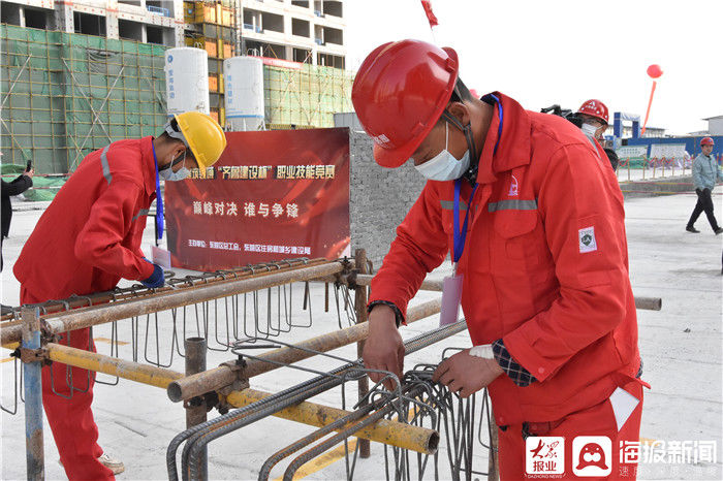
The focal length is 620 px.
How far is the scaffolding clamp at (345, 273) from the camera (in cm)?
364.8
